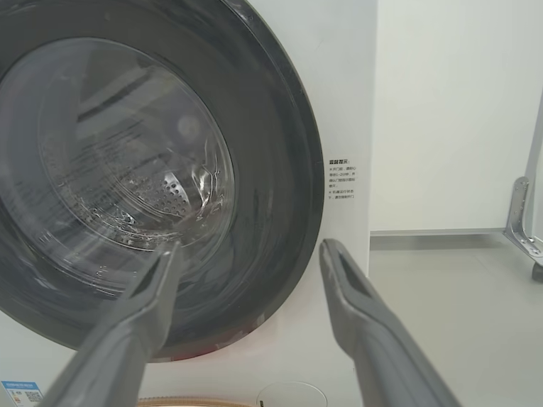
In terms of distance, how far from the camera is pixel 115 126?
412 mm

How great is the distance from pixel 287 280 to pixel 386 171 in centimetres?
65.3

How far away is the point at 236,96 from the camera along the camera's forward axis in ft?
1.15

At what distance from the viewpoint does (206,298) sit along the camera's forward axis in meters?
0.42

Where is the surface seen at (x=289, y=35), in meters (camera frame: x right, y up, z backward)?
(0.016, 0.156, -0.344)

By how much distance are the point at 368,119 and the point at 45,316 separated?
18.04 inches

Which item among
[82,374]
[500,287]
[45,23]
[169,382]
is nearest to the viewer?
[82,374]

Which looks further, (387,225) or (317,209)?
(387,225)

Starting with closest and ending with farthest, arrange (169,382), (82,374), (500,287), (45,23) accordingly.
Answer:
(82,374), (45,23), (169,382), (500,287)

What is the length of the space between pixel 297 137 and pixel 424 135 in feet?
2.26

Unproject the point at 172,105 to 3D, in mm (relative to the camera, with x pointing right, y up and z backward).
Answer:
(-107, 105, -389)

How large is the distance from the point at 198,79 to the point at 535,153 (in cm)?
96.1

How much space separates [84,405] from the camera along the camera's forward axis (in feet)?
0.18

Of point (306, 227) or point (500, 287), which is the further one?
point (500, 287)

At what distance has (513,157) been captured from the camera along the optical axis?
37.17 inches

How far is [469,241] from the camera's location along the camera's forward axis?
3.632 feet

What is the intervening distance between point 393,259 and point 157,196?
804 mm

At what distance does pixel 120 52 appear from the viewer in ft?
1.17

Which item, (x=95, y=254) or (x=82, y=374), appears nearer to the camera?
(x=82, y=374)

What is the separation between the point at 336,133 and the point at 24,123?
0.35 m

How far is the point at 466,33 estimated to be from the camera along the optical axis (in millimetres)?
845

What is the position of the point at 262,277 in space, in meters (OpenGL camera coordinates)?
(-0.010, -0.087, -0.404)

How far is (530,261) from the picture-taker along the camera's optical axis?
959 mm
